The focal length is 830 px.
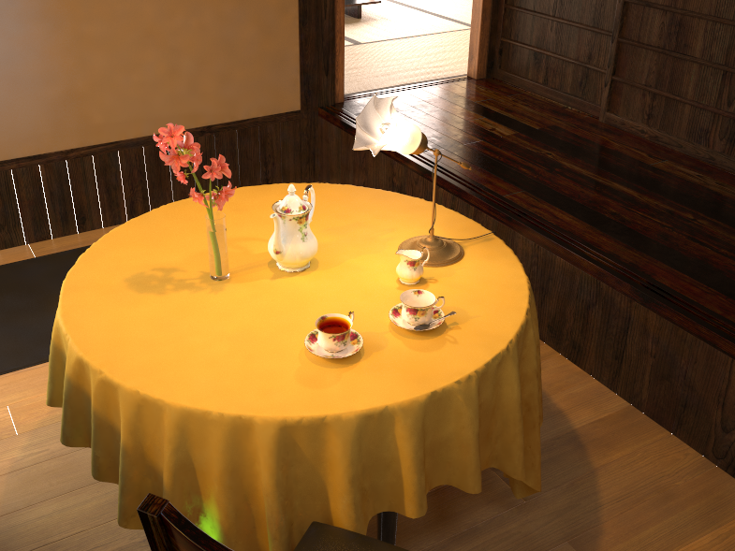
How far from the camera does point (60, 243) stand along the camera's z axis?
13.1 ft

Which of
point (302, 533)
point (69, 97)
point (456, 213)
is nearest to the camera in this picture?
point (302, 533)

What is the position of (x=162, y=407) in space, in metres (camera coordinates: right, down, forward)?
(-0.46, 0.29, 1.85)

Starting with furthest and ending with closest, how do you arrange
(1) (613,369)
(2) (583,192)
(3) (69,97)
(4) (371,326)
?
(3) (69,97) > (2) (583,192) > (1) (613,369) > (4) (371,326)

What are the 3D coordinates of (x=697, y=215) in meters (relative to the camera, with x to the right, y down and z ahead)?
(1.31, -0.24, 3.35)

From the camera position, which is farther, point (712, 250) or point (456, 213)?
point (712, 250)

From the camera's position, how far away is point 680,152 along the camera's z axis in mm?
3967

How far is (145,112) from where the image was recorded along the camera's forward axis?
4.02m

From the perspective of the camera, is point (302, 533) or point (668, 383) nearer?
point (302, 533)

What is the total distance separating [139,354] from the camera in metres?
1.99

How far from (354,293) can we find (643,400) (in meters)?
1.26

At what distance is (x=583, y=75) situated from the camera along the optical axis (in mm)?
4453

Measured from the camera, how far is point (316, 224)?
2.63 m

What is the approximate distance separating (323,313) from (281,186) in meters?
0.86

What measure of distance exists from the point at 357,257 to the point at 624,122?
7.62 feet

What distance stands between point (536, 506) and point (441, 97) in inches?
108

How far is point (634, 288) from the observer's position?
9.31 ft

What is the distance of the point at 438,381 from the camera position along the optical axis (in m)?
1.92

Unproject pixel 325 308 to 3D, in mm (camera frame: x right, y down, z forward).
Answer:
(-112, 86, 2192)

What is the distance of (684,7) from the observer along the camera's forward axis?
377 cm

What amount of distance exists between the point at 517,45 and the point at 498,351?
3214mm

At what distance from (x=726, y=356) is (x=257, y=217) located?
152cm

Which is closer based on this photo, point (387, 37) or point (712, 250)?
point (712, 250)
